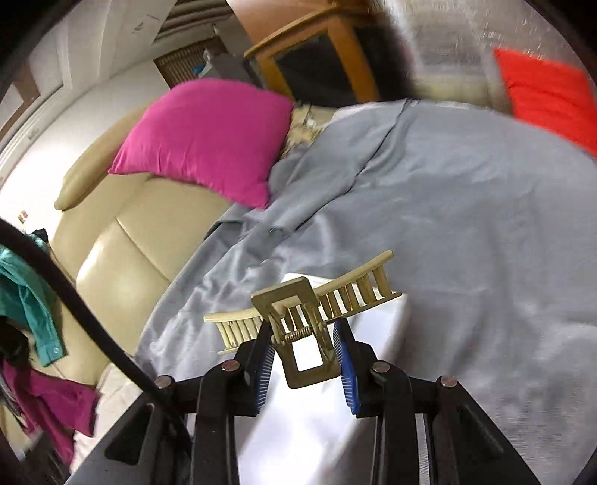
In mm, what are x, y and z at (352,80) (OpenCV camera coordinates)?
(169, -605, 571)

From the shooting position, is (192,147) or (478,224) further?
(192,147)

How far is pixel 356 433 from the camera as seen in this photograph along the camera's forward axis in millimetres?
142

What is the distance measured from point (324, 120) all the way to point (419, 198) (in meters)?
0.365

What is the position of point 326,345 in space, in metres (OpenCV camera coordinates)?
(0.012, 0.042, 0.109)

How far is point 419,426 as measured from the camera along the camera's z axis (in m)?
0.140

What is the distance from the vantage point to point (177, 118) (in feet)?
1.149

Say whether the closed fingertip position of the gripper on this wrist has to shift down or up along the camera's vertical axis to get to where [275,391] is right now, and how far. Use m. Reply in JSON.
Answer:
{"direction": "down", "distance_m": 0.105}

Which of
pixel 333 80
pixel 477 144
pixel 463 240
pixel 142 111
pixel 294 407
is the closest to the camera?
pixel 294 407

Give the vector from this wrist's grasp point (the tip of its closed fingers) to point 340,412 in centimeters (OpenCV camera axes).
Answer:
(3.6, 10.5, 5.2)

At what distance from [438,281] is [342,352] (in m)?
0.187

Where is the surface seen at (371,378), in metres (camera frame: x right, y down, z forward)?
(0.025, 0.042, 0.072)

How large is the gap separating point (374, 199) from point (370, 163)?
0.104 metres

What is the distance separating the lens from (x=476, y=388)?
0.135 meters

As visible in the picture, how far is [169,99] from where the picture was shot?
36.2 centimetres

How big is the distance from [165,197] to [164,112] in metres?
0.194

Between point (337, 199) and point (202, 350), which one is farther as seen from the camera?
point (337, 199)

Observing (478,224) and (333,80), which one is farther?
(333,80)

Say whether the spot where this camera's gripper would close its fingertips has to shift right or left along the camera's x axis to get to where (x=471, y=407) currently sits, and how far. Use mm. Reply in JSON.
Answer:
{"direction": "right", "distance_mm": 55}

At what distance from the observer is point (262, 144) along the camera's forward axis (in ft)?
1.442

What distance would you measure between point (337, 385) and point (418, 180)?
0.366m

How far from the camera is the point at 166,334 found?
0.370m

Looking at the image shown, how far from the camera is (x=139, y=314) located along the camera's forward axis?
1.262 ft

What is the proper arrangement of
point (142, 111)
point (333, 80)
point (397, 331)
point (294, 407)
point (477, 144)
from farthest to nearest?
point (333, 80) > point (142, 111) > point (477, 144) > point (294, 407) > point (397, 331)

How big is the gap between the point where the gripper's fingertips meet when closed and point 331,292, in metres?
0.025

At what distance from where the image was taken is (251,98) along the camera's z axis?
17.46 inches

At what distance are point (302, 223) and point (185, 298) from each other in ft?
0.879
